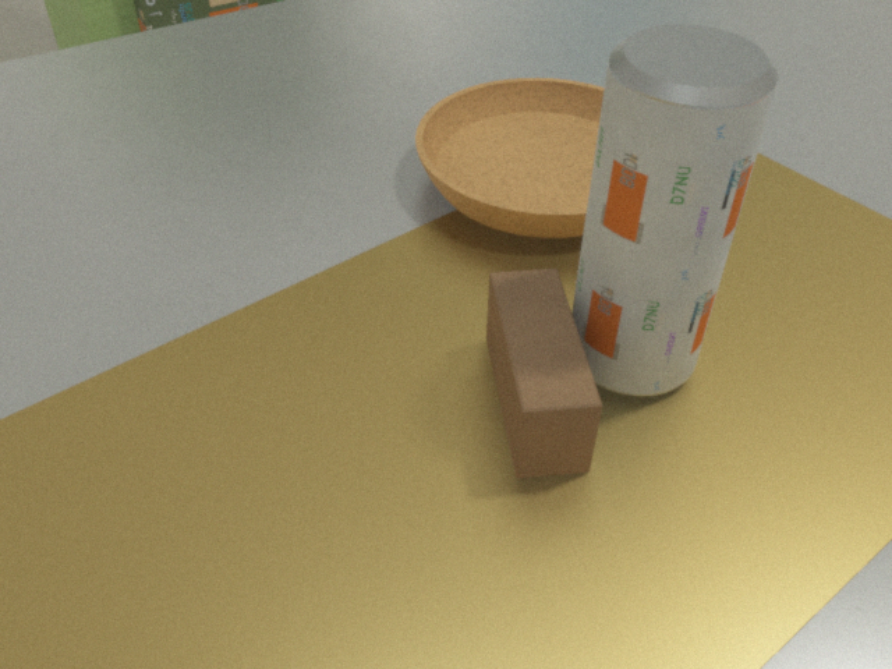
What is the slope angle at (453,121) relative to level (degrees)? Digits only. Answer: 61
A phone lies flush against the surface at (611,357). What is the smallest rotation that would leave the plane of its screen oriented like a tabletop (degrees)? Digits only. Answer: 90
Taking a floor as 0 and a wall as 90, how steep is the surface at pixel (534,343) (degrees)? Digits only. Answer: 0
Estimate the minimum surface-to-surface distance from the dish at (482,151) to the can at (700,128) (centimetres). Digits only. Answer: 5
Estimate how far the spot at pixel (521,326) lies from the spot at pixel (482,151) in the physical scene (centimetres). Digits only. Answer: 18
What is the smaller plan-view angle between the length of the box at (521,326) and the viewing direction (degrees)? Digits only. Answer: 7
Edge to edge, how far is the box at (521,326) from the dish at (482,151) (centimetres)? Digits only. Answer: 6
